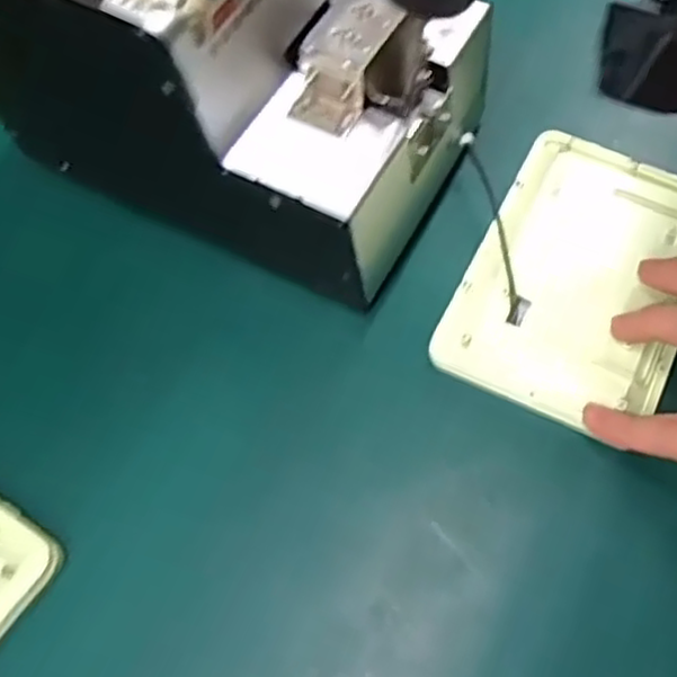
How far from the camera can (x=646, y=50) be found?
0.20 meters

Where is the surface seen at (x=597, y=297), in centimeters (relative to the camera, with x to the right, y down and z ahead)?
(11.5, -1.8, 32.3)

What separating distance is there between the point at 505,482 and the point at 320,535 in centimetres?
7.7

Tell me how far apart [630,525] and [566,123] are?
191 mm

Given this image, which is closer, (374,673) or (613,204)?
(374,673)

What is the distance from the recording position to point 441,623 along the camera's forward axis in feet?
0.97

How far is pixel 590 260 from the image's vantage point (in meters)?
0.33

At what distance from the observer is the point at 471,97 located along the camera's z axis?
1.164 feet

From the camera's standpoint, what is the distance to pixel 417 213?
1.114ft

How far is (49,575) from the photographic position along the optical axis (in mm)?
319

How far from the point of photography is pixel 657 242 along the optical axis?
0.33 meters

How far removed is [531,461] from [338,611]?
0.10 m

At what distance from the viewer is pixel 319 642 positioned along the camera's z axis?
0.991 feet

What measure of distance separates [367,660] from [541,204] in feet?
0.67

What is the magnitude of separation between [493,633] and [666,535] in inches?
3.09

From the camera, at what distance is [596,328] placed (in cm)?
31.9

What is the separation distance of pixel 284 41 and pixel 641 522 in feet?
0.80

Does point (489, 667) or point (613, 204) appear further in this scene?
point (613, 204)

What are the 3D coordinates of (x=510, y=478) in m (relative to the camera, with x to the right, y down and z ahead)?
(0.073, 0.057, 0.315)

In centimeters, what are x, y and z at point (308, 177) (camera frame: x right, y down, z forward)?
(-0.9, -6.1, 29.0)
